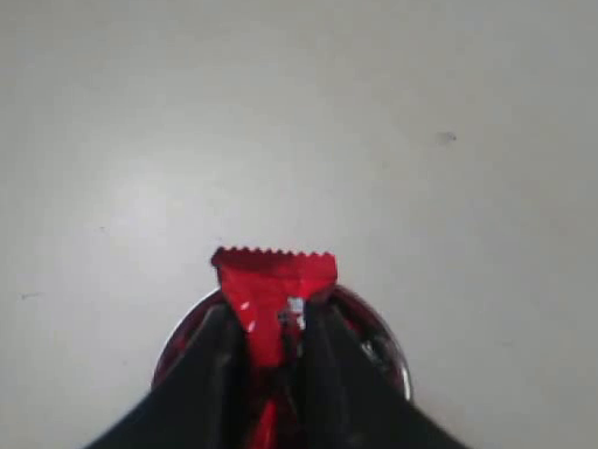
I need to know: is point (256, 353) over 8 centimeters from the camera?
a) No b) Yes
b
